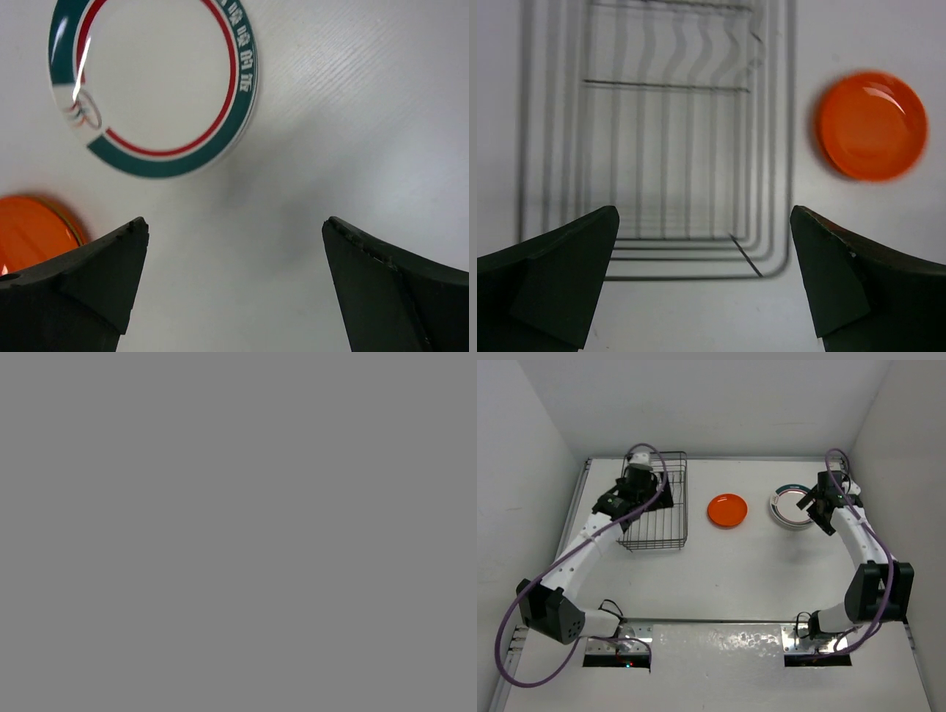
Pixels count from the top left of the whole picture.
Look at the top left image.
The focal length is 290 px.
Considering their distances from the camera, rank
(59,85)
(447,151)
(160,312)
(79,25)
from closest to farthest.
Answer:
(447,151) < (79,25) < (59,85) < (160,312)

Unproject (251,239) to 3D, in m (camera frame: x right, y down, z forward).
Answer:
(0.014, 0.064, 0.300)

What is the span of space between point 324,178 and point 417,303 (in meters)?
0.20

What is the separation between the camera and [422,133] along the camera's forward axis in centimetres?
24.4

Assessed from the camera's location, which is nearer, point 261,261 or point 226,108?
point 226,108

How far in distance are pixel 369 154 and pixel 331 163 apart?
32mm

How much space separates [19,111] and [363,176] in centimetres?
37.6

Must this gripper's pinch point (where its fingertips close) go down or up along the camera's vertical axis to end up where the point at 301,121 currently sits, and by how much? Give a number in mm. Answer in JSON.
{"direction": "up", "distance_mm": 74}

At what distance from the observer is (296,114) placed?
0.859 ft

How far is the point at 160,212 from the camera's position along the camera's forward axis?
12.39 inches

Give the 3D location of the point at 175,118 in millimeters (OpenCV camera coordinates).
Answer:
(-62, -59, 286)

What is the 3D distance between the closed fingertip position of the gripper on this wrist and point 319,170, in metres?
0.15

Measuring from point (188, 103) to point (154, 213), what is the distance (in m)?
0.12

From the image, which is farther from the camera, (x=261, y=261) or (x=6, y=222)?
(x=6, y=222)

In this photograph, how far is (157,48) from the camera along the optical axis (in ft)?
0.90

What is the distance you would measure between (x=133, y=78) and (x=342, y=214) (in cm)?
24.4

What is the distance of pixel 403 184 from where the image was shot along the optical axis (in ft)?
0.84

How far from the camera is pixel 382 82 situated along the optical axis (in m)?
0.24

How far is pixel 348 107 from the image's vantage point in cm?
25.1

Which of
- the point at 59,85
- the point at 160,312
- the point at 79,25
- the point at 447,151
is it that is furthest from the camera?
the point at 160,312

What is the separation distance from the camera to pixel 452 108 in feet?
0.77

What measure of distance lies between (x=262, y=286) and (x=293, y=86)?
20.7cm

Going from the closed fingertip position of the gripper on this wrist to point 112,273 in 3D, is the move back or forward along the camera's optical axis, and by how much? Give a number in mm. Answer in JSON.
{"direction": "back", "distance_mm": 43}

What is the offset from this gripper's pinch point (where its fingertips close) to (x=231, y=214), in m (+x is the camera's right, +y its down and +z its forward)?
(-0.004, 0.014, 0.149)

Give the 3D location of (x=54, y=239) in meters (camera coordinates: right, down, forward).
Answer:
(-0.221, 0.075, 0.344)

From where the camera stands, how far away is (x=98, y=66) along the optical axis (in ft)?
0.95

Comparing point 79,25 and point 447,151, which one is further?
point 79,25
